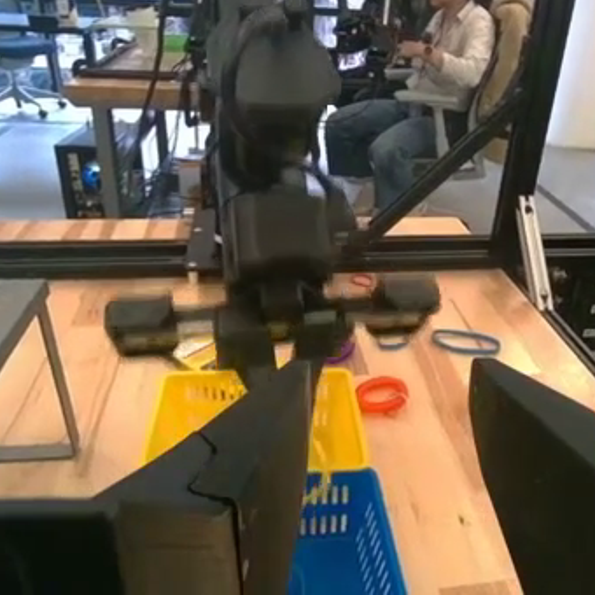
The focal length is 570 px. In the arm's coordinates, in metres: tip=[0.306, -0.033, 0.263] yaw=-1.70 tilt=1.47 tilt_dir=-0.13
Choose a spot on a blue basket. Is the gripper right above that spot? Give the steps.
Blue basket: at (347, 560)
Going straight down, the gripper lands: below the picture
Offset right in the picture ≈ 0.000 m
Offset up in the picture ≈ 0.168 m
Picture right, in the arm's axes = (cos(yaw), sin(yaw)) = (cos(-1.70), sin(-1.70)) = (-0.129, -0.992)
Picture up, in the arm's axes = (-sin(yaw), cos(yaw)) = (0.992, -0.129)
Move = offset right × picture right + offset up × picture up = 0.000 × (-0.129, -0.992) + 0.168 × (0.992, -0.129) = (0.167, -0.022) m
Target = tip + move = (0.306, -0.033) + (0.167, -0.022) = (0.473, -0.055) m
Length of the move = √(0.167² + (-0.022)²) = 0.168 m
Lined up (within 0.02 m)? 0.168 ≥ 0.02, so no
